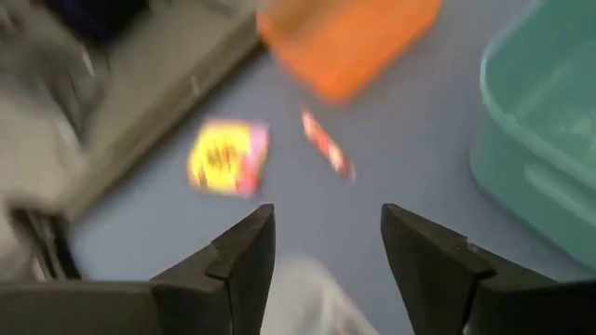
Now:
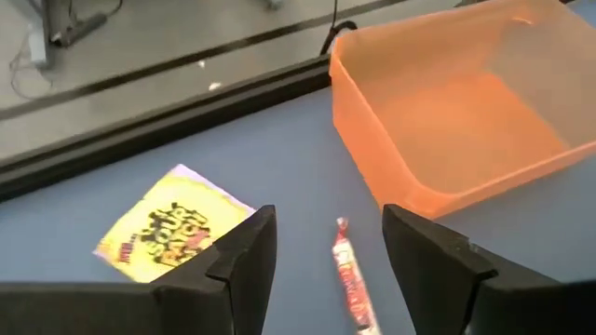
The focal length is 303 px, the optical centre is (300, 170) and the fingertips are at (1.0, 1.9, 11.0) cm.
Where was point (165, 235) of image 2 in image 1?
[219, 158]
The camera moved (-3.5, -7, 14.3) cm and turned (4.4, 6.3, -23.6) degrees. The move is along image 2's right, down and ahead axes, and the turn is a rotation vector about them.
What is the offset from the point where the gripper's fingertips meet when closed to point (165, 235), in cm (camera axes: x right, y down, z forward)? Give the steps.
Same point in image 1: (219, 158)
Lens distortion: small
Without the rotation = (219, 158) rotated by (-4.4, -6.3, 23.6) degrees = (191, 141)
Parallax in y = 141 - 235 = -94 px
Pixels from centre = 141 - 170 = -29 px
Depth = (focal length · move down - pixels from centre · move ahead) / parallax = (303 · (-7) - (-29) · 14.3) / (-94) = (-2121 - (-414.7)) / (-94) = -1706.3 / (-94) = 18.2 cm
Right of the camera = (x - centre x) · depth / focal length = (165 - 300) · 18.2 / 303 = -8.1 cm
Down from the camera = (y - centre y) · depth / focal length = (235 - 170) · 18.2 / 303 = 3.9 cm
From the fingertips = (right, down, depth) - fingertips = (-8.1, 3.9, 18.2) - (1.0, 1.9, 11.0) = (-9.1, 2.0, 7.2) cm
Is that point where the fingertips would close? no
